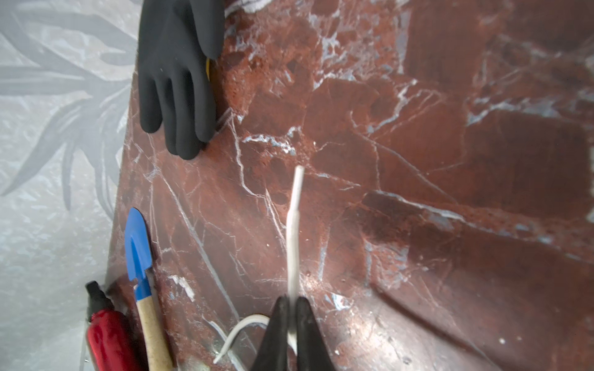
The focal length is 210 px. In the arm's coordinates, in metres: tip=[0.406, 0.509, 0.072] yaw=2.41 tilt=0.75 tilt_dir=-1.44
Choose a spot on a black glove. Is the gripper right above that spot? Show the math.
Black glove: at (182, 26)
Going straight down, the gripper lands at: (335, 266)
Offset right in the image ≈ -0.119 m
Offset up in the image ≈ 0.176 m
Image right, in the arm's axes = (cos(yaw), sin(yaw)) = (cos(2.41), sin(2.41)) = (-0.744, 0.668)
Image up, in the arm's axes = (-sin(yaw), cos(yaw)) = (-0.668, -0.744)
Move = offset right · image right + offset up · image up = -0.119 · (-0.744, 0.668) + 0.176 · (-0.668, -0.744) = (-0.029, -0.210) m
Target = tip + move = (0.406, 0.509) + (-0.029, -0.210) = (0.377, 0.299) m
Distance to move = √((-0.029)² + (-0.210)²) = 0.212 m
Lined up (within 0.02 m)? 0.212 ≥ 0.02, so no
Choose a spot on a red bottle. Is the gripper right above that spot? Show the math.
Red bottle: at (108, 336)
Going straight down, the gripper lands at: (335, 266)
Offset right in the image ≈ -0.325 m
Offset up in the image ≈ -0.150 m
Image right, in the arm's axes = (cos(yaw), sin(yaw)) = (cos(2.41), sin(2.41)) = (-0.744, 0.668)
Image up, in the arm's axes = (-sin(yaw), cos(yaw)) = (-0.668, -0.744)
Move = offset right · image right + offset up · image up = -0.325 · (-0.744, 0.668) + (-0.150) · (-0.668, -0.744) = (0.342, -0.106) m
Target = tip + move = (0.406, 0.509) + (0.342, -0.106) = (0.748, 0.403) m
Distance to move = √(0.342² + (-0.106)²) = 0.358 m
Lined up (within 0.02 m)? 0.358 ≥ 0.02, so no
